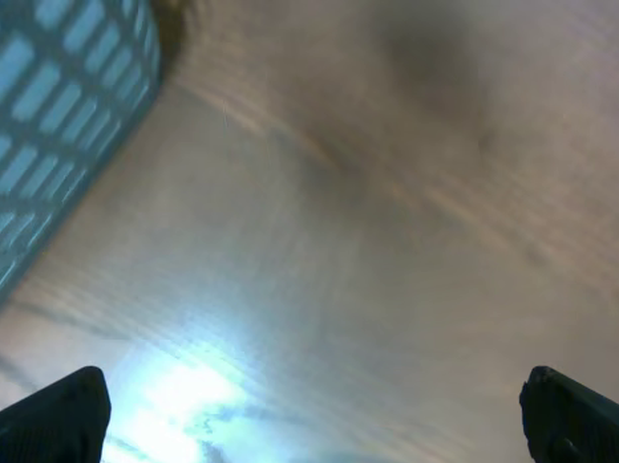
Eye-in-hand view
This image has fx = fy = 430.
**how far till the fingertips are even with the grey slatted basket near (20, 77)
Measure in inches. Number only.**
4.1

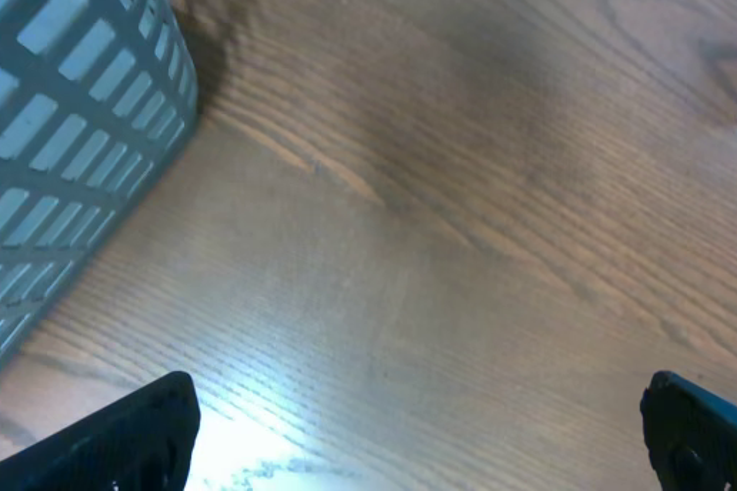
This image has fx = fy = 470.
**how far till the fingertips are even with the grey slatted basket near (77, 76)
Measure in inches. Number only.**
4.4

